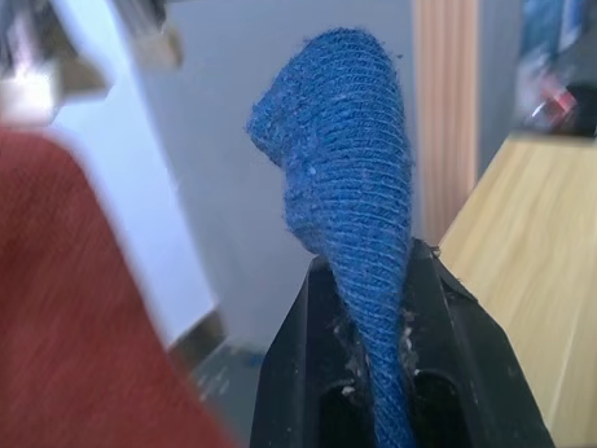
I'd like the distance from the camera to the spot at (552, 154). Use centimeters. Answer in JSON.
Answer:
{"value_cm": 43.4}
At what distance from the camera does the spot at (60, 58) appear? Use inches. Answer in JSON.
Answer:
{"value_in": 5.4}
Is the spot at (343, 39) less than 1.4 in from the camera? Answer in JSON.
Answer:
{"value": false}
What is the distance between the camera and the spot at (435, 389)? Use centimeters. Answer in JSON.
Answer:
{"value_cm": 6.1}
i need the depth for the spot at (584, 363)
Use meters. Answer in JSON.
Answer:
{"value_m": 0.254}
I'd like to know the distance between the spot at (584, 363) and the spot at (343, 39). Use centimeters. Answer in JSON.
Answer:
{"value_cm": 24.3}
